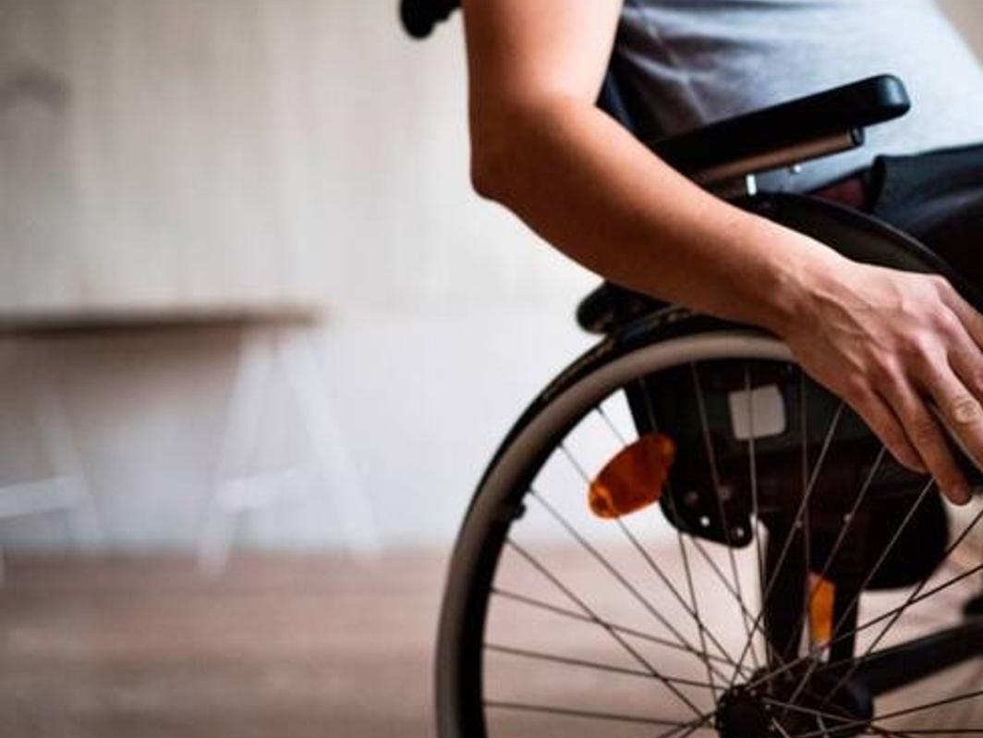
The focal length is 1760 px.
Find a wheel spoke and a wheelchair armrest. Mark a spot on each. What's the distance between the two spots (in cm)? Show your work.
Wheel spoke: pixel (681, 538), depth ≈ 142.6 cm
Wheelchair armrest: pixel (783, 130), depth ≈ 120.1 cm
Gap in the image plane ≈ 30.5 cm
Depth gap = 142.6 - 120.1 = 22.5 cm
Distance = √(gap in the image plane² + depth gap²) = √(30.5² + 22.5²) = 37.9 cm
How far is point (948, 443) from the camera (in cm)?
113.0
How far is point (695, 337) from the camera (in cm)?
125.2
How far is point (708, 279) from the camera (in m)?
1.18
